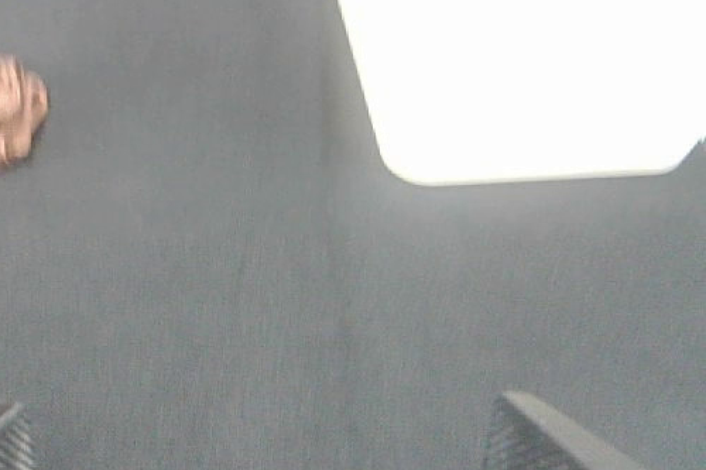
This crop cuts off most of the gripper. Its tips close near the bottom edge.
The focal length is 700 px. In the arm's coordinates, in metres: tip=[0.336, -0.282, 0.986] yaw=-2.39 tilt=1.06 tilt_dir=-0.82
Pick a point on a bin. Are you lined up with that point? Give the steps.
Bin: pixel (514, 58)
Where the gripper would land if lowered vertically: below the image
Error right in the image ~ 0.141 m
Error up in the image ~ 0.267 m
Image right, in the arm's axes = (cos(yaw), sin(yaw)) = (cos(-2.39), sin(-2.39)) = (-0.731, -0.683)
Image up, in the arm's axes = (-sin(yaw), cos(yaw)) = (0.683, -0.731)
Move = error right * image right + error up * image up = 0.141 * (-0.731, -0.683) + 0.267 * (0.683, -0.731) = (0.079, -0.291) m
New position = tip + move = (0.336, -0.282) + (0.079, -0.291) = (0.415, -0.573) m
Distance to move = sqrt(0.079**2 + (-0.291)**2) = 0.302 m
Lined up (within 0.02 m)? 0.302 >= 0.02, so no
